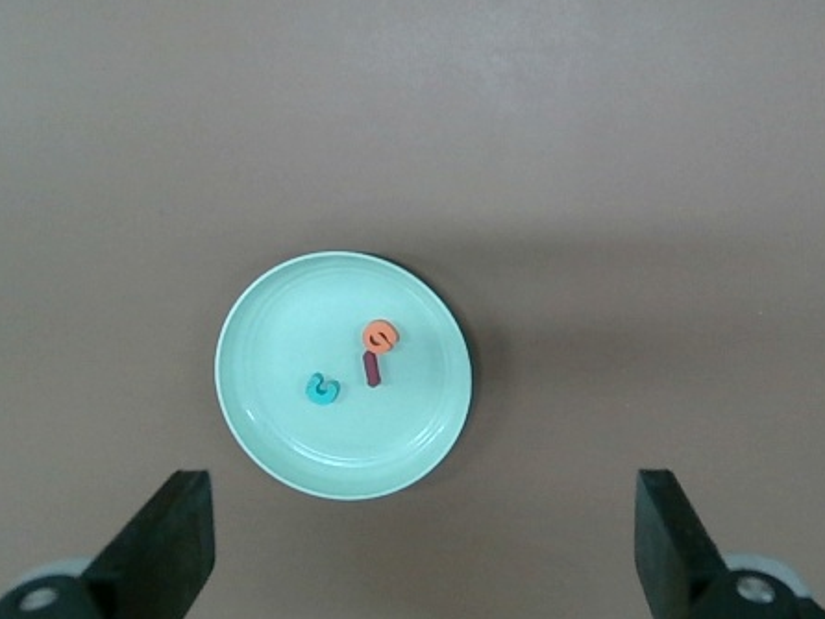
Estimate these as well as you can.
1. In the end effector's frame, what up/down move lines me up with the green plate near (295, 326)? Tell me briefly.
It's 59 mm down in the gripper's frame.
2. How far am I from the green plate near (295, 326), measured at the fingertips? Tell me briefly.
The green plate near (295, 326) is 418 mm away.
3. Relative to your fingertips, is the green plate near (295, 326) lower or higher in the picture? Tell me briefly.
The green plate near (295, 326) is higher in the picture.
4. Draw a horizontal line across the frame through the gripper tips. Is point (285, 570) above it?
No.
